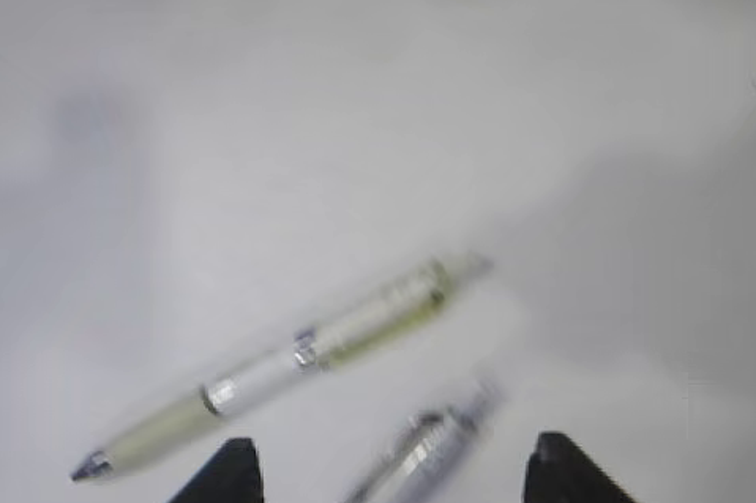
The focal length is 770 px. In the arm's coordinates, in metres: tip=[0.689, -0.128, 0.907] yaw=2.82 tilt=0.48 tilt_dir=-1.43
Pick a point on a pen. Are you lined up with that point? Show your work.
Pen: at (415, 297)
Where the gripper would land: (467, 378)
Gap right in the picture ≈ -0.015 m
Gap up in the picture ≈ 0.024 m
Picture right, in the arm's axes = (cos(yaw), sin(yaw)) = (cos(2.82), sin(2.82)) = (-0.949, 0.316)
Picture up, in the arm's axes = (-sin(yaw), cos(yaw)) = (-0.316, -0.949)
Move = gap right × picture right + gap up × picture up = -0.015 × (-0.949, 0.316) + 0.024 × (-0.316, -0.949) = (0.007, -0.028) m
New position = tip + move = (0.689, -0.128) + (0.007, -0.028) = (0.696, -0.156) m
Length of the move = √(0.007² + (-0.028)²) = 0.029 m
Lined up (within 0.02 m)? 0.029 ≥ 0.02, so no
